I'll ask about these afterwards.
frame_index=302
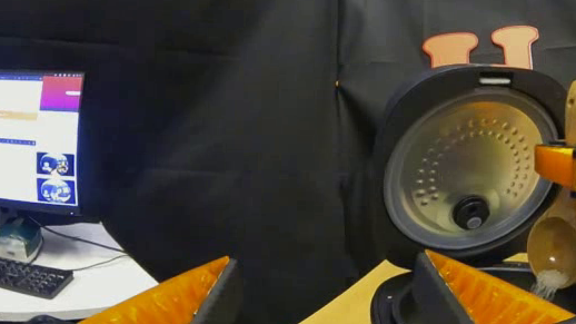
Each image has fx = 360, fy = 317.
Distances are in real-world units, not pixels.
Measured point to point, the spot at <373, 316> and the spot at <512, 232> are 201 mm apart.
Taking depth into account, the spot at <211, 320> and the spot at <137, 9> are 864 mm apart.
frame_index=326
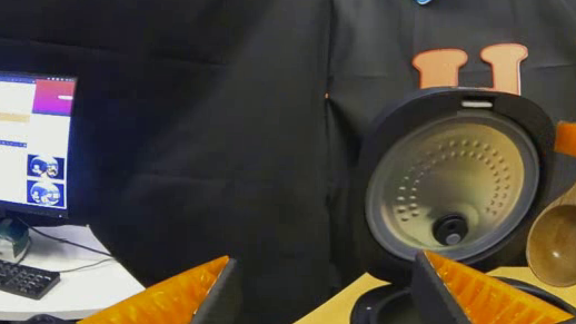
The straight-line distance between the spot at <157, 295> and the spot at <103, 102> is 807 mm.
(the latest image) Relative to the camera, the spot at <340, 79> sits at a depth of 1056 mm.
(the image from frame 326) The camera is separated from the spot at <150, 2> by 766 mm.
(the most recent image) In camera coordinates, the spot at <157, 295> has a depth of 117 mm.
